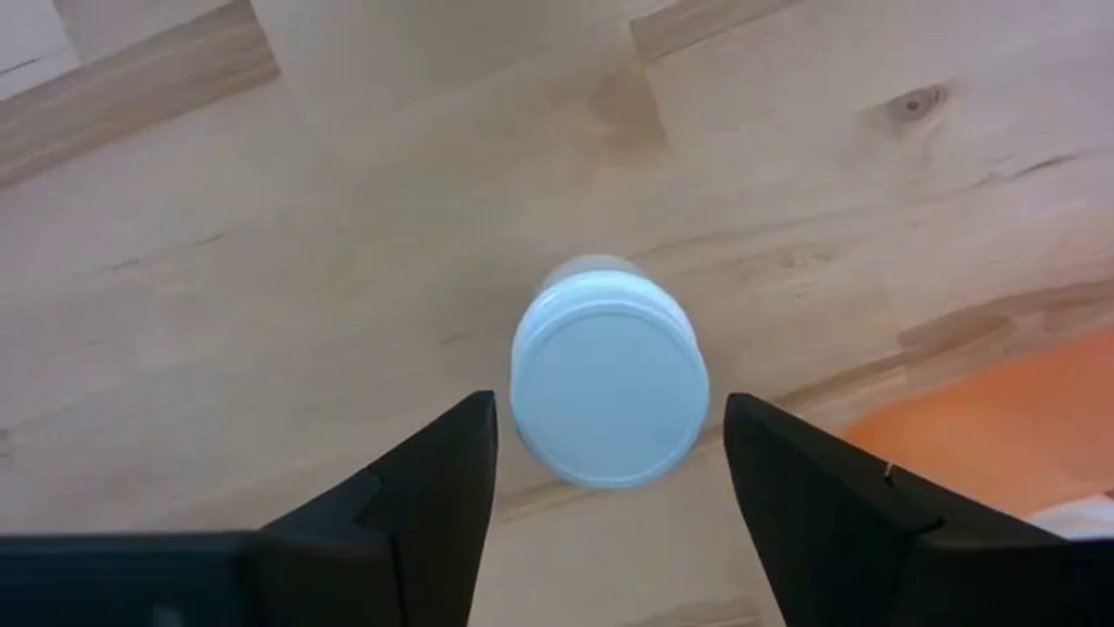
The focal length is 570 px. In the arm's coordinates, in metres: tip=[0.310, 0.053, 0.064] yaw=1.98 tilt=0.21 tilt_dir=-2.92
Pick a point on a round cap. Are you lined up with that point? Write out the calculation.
Round cap: at (610, 380)
Where the gripper would land: (614, 417)
Gap right in the image ≈ -0.002 m
Gap up in the image ≈ 0.010 m
Image right, in the arm's axes = (cos(yaw), sin(yaw)) = (cos(1.98), sin(1.98)) = (-0.398, 0.917)
Image up, in the arm's axes = (-sin(yaw), cos(yaw)) = (-0.917, -0.398)
Move = gap right * image right + gap up * image up = -0.002 * (-0.398, 0.917) + 0.010 * (-0.917, -0.398) = (-0.008, -0.006) m
New position = tip + move = (0.310, 0.053) + (-0.008, -0.006) = (0.302, 0.047) m
Length of the move = sqrt((-0.008)^2 + (-0.006)^2) = 0.010 m
Lined up (within 0.02 m)? 0.010 < 0.02, so yes
